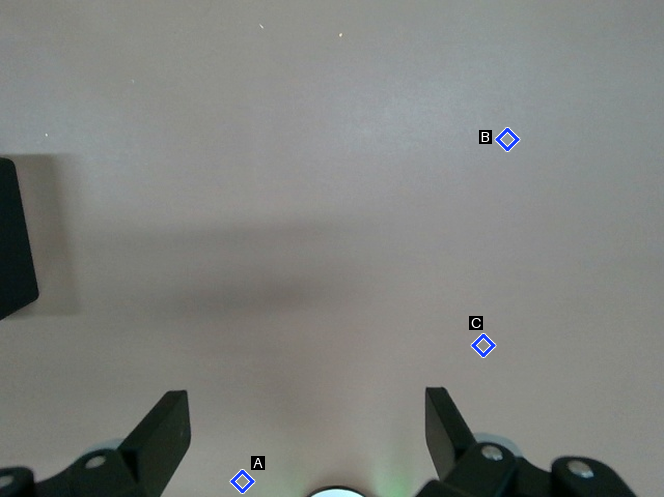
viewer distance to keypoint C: 630 millimeters
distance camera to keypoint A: 700 millimeters
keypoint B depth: 564 millimeters
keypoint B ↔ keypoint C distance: 314 millimeters
